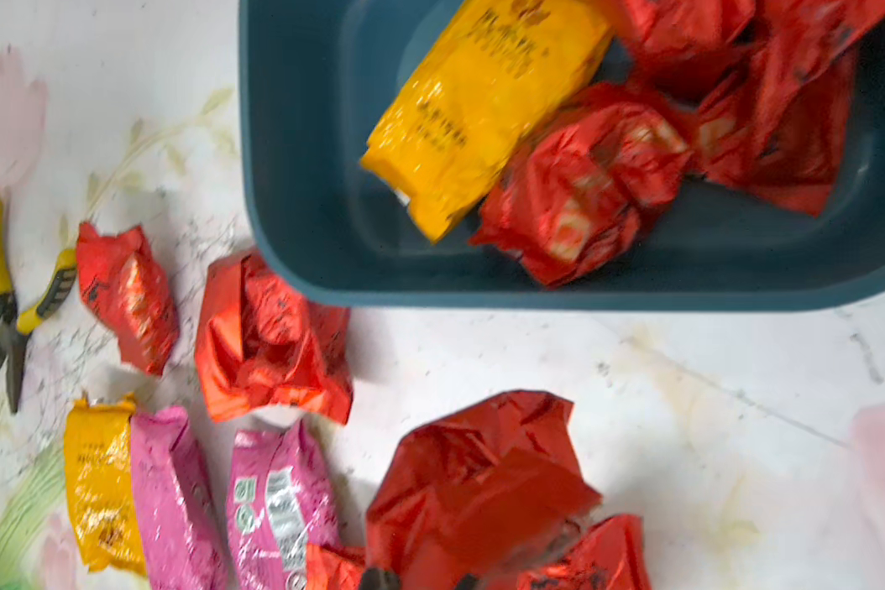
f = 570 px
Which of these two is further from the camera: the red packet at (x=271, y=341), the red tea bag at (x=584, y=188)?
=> The red packet.
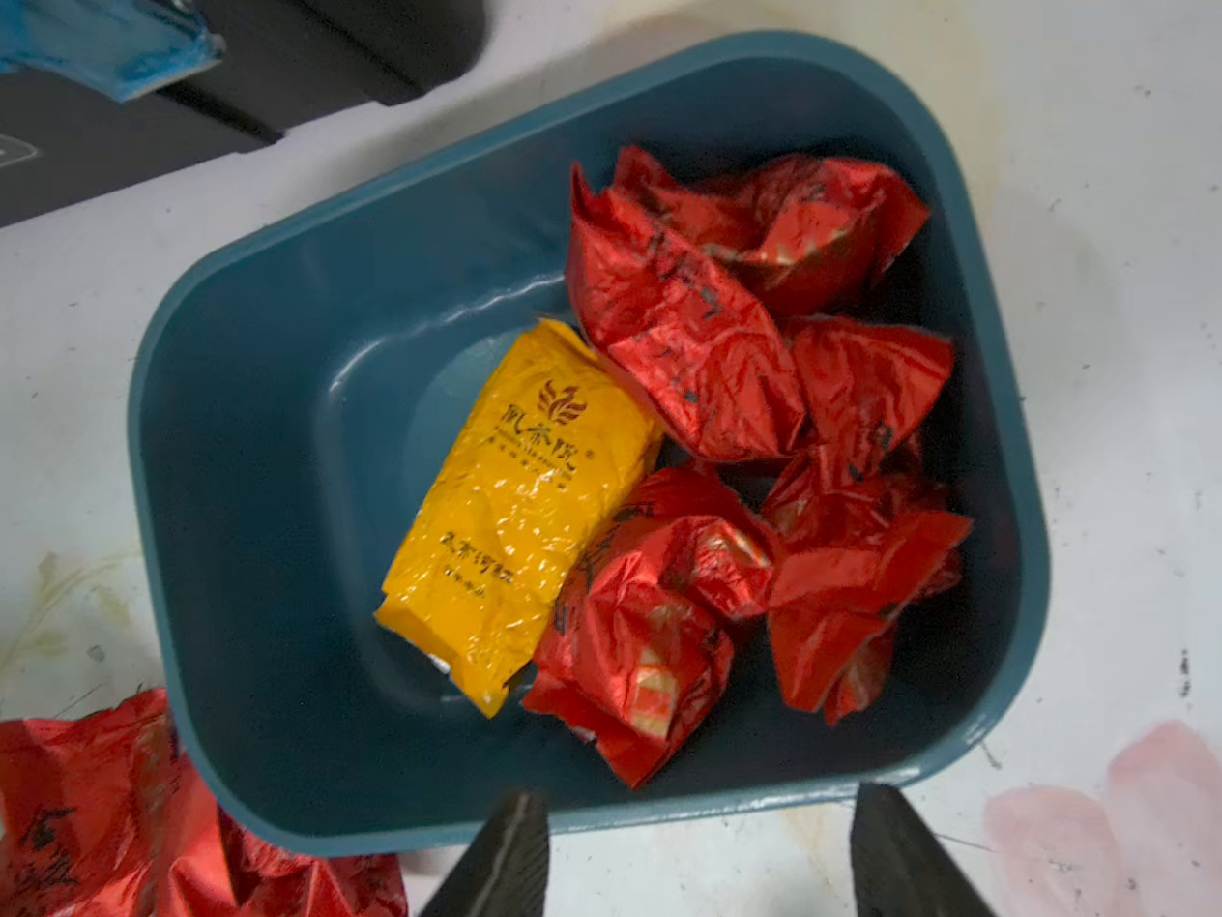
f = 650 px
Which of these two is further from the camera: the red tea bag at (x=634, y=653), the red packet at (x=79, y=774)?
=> The red packet.
